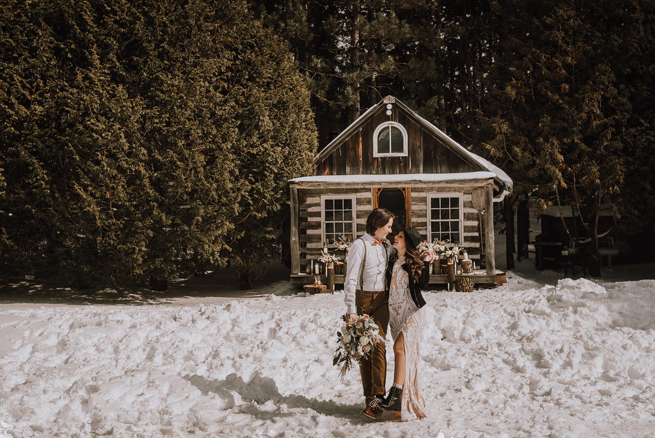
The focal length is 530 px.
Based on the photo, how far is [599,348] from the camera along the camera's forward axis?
7023mm

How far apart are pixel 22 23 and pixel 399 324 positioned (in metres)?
11.7

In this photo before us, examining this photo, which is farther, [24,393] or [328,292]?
[328,292]

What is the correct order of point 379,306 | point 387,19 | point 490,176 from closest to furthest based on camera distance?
point 379,306 < point 490,176 < point 387,19

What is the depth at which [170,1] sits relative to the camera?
13039 millimetres

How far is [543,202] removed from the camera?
16.7 metres

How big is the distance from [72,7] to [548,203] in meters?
14.5

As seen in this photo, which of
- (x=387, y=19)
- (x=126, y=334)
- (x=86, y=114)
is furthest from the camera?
(x=387, y=19)

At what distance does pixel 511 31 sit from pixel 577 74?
18.3 ft

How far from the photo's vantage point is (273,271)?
20594 mm

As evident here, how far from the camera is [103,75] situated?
12.2 meters

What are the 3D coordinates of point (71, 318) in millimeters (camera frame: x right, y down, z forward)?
(-4204, 1637, 8703)

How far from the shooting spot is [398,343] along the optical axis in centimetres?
528

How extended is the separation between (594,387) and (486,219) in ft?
27.7

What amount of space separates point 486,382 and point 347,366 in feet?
7.19

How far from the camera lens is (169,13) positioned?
12.9m

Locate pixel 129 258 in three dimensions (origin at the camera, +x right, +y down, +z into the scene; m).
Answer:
(-4.43, 0.87, 11.88)

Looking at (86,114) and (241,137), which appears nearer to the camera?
(86,114)

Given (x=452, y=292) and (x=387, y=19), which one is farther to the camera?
(x=387, y=19)

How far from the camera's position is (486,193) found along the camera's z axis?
570 inches

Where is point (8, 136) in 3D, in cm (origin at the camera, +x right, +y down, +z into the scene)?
(-711, -185, 1185)

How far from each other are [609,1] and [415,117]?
24.6 ft

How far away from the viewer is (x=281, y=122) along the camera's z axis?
1502 centimetres
